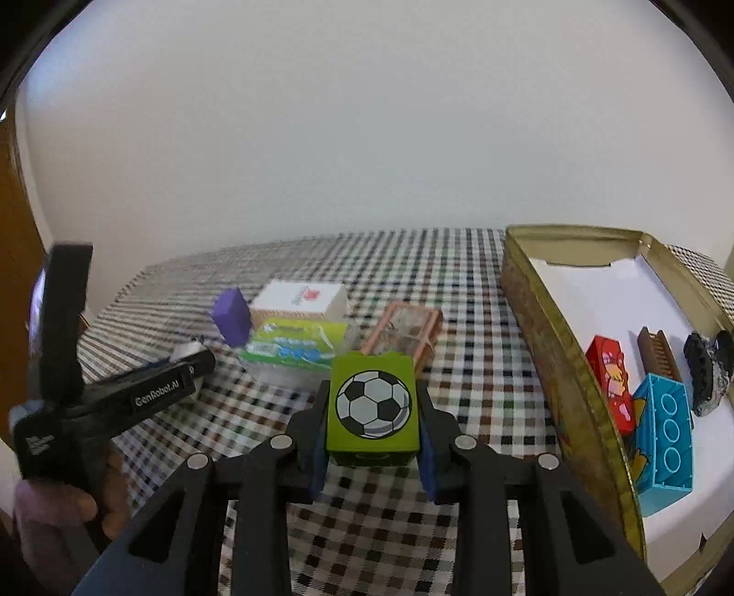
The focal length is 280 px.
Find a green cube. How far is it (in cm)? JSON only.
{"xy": [373, 404], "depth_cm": 9.3}
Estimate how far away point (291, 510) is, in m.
0.121
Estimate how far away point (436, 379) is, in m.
0.176
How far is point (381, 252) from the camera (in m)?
0.317
